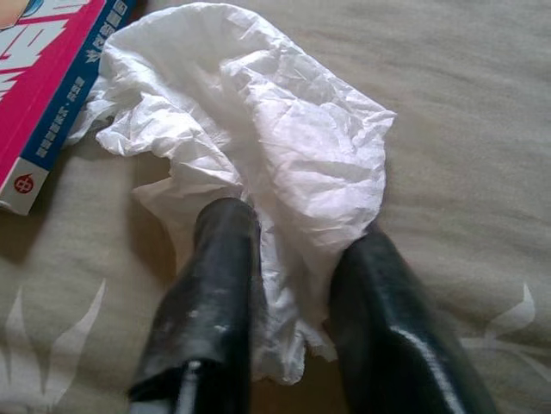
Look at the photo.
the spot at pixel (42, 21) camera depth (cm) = 12.5
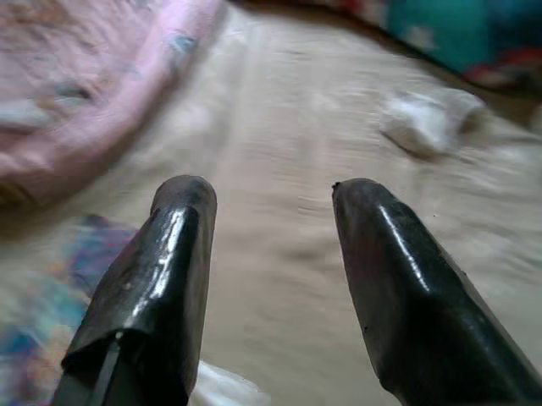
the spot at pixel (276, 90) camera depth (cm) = 64.8
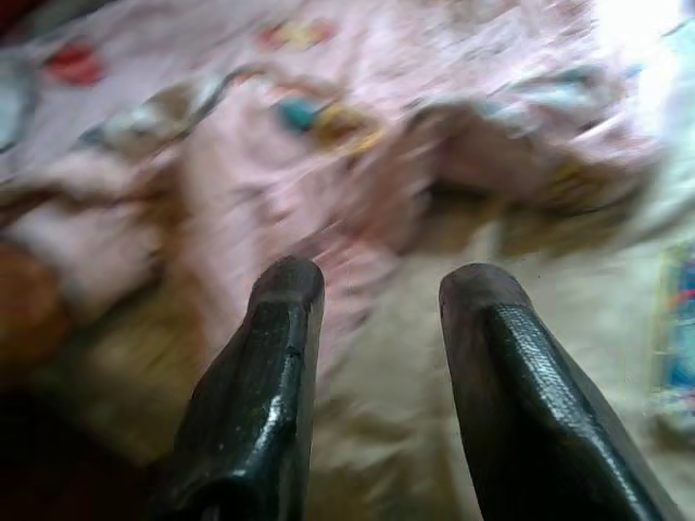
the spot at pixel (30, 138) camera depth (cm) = 47.2
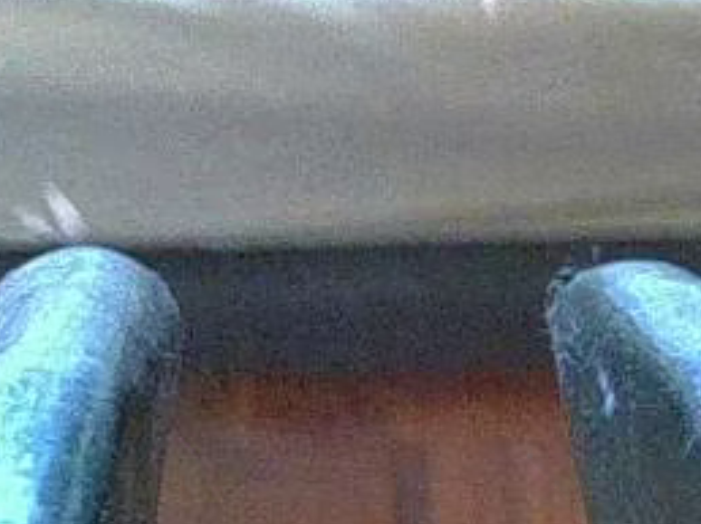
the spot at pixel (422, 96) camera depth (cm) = 38.8
